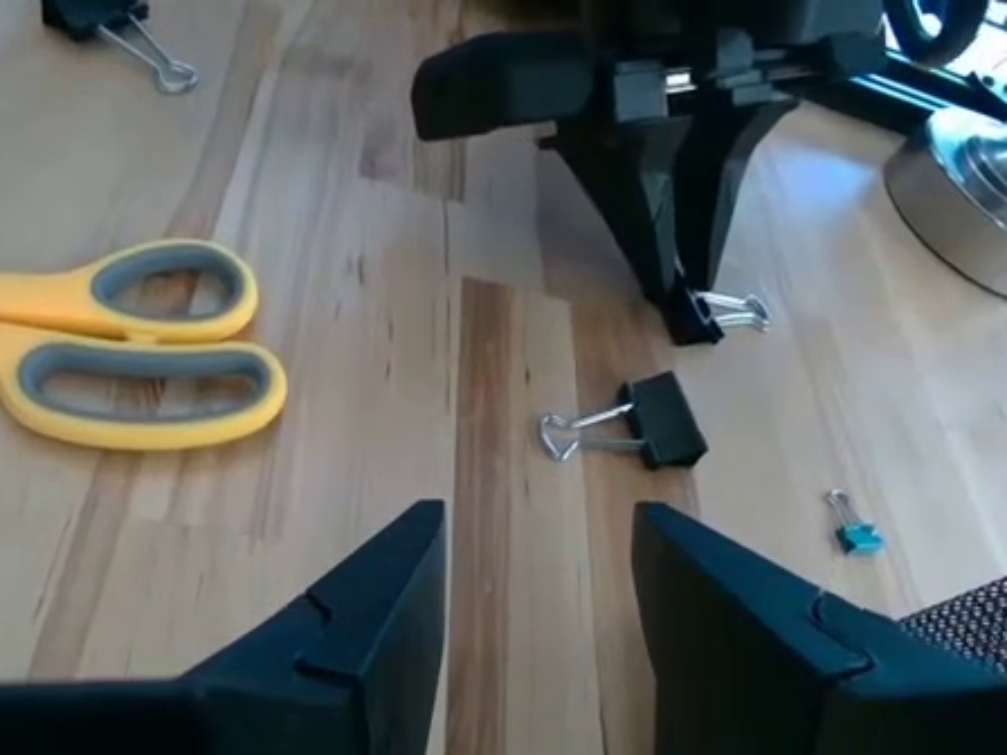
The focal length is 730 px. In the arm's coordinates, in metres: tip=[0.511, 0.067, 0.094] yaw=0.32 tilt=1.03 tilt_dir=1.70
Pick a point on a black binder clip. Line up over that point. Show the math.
Black binder clip: pixel (670, 441)
Where the gripper would land: (404, 698)
Offset right in the image ≈ 0.084 m
Offset up in the image ≈ 0.089 m
Image right, in the arm's axes = (cos(yaw), sin(yaw)) = (cos(0.32), sin(0.32)) = (0.949, 0.315)
Image up, in the arm's axes = (-sin(yaw), cos(yaw)) = (-0.315, 0.949)
Move = offset right × image right + offset up × image up = 0.084 × (0.949, 0.315) + 0.089 × (-0.315, 0.949) = (0.052, 0.111) m
New position = tip + move = (0.511, 0.067) + (0.052, 0.111) = (0.563, 0.178) m
Length of the move = √(0.052² + 0.111²) = 0.123 m
Lined up before moving (within 0.02 m)? 0.123 ≥ 0.02, so no
